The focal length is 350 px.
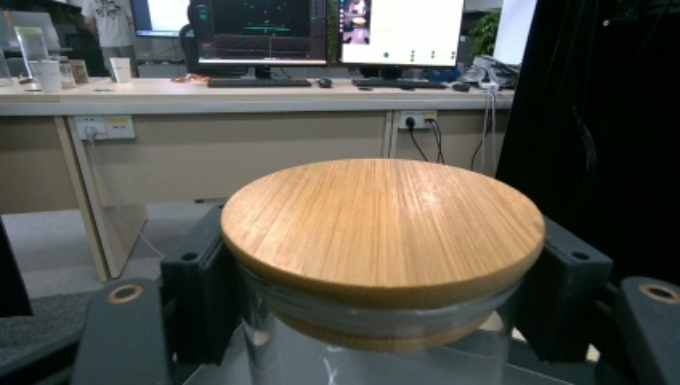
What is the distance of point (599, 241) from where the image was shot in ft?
3.975

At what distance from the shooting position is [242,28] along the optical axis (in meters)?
1.521

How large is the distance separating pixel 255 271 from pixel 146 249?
1.782 metres

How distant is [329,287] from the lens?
56mm

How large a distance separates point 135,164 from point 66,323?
0.601 meters

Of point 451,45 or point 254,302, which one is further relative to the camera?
point 451,45

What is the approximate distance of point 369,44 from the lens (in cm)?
164.5

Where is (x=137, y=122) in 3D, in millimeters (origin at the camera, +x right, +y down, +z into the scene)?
(-704, -243, 1201)

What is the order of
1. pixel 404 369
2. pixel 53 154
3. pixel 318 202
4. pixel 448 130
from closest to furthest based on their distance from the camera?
pixel 404 369 < pixel 318 202 < pixel 53 154 < pixel 448 130

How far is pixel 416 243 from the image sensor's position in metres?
0.067

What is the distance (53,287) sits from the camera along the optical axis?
1.376 metres

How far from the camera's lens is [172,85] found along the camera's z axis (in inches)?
55.34

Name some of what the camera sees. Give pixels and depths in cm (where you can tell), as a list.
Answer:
- round bamboo lid (382, 230): 7.2 cm
- clear glass jar (377, 353)

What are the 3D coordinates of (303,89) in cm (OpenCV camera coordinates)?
(-15.0, -43.4, 145.7)

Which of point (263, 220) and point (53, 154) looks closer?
point (263, 220)

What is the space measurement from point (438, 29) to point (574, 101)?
0.750m

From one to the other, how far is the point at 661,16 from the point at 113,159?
1.737 meters

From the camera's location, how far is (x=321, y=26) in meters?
1.622
